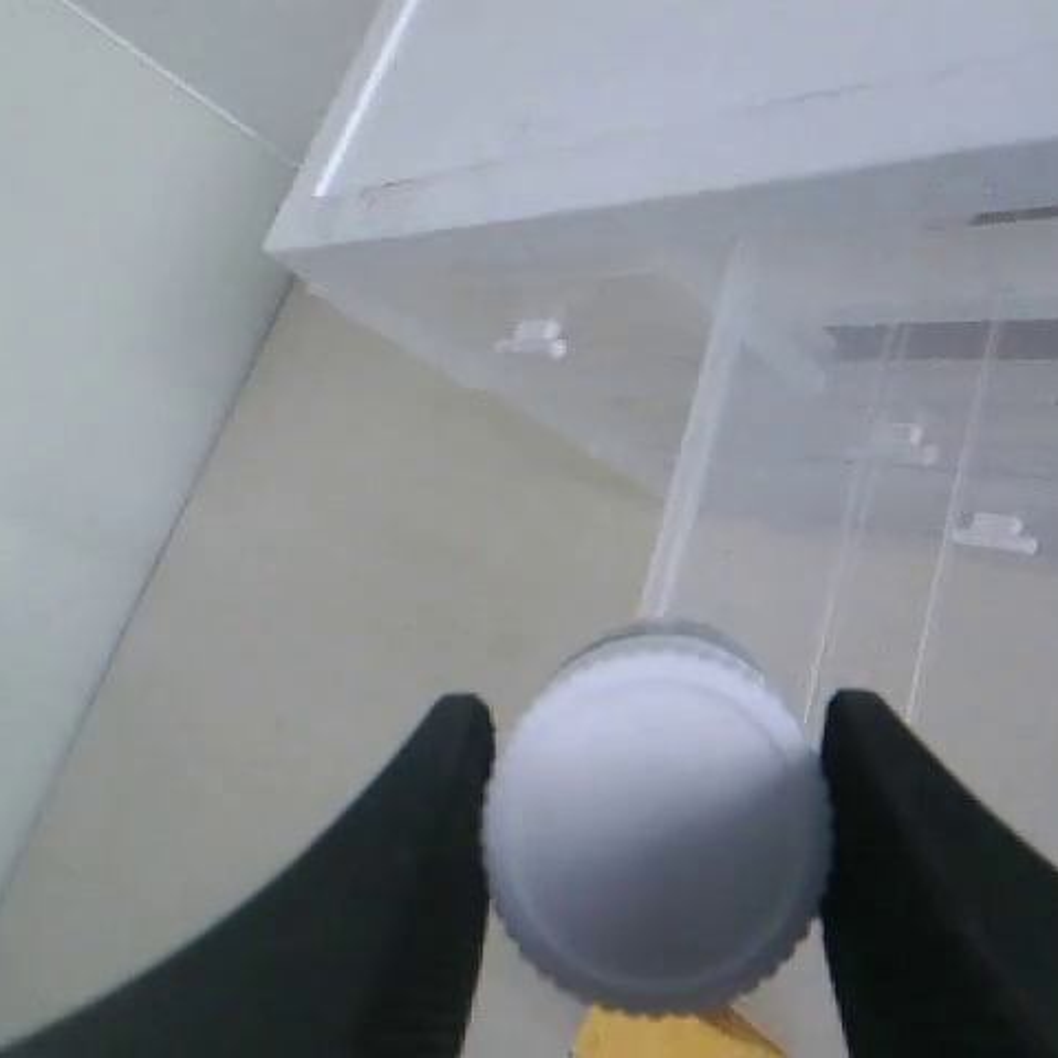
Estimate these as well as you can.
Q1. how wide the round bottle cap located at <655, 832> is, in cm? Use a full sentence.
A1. A grasp on the round bottle cap located at <655, 832> requires a jaw opening of about 3.4 cm.

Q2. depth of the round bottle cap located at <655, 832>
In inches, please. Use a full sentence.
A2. The range from the camera to the round bottle cap located at <655, 832> is 4.1 in.

